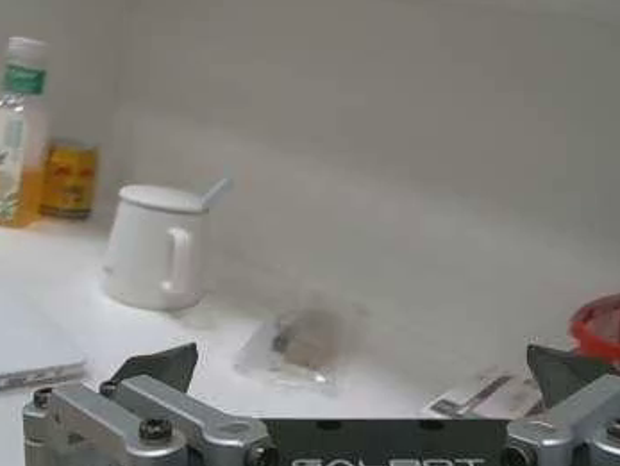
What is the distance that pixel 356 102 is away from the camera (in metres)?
0.726

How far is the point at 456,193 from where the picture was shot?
658mm

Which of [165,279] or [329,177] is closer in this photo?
[165,279]

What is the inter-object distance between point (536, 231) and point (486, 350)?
0.121m

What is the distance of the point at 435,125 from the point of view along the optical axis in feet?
2.190

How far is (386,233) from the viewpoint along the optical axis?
710mm

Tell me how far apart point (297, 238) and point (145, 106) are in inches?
12.68

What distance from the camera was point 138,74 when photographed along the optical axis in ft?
3.102

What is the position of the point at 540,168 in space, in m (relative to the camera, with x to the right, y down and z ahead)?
(0.202, -0.057, 0.605)

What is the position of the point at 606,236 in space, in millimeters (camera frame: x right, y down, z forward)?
(246, 3, 572)

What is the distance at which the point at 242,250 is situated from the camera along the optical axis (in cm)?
83.0

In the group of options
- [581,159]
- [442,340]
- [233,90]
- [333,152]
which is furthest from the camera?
[233,90]

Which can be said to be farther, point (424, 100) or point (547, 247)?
point (424, 100)

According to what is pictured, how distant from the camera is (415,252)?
27.21 inches

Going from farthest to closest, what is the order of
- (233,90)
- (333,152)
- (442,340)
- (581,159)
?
1. (233,90)
2. (333,152)
3. (442,340)
4. (581,159)

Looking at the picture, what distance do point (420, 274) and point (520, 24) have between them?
0.830 feet

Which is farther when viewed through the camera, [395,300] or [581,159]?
[395,300]

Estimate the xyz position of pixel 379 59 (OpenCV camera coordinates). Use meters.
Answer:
(0.071, -0.177, 0.703)

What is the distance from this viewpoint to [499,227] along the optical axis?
63.2 centimetres

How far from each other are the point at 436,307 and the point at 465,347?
0.047 metres

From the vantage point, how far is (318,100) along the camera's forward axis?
2.487 feet

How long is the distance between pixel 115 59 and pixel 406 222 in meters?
0.480

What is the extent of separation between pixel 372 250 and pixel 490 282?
0.437 ft
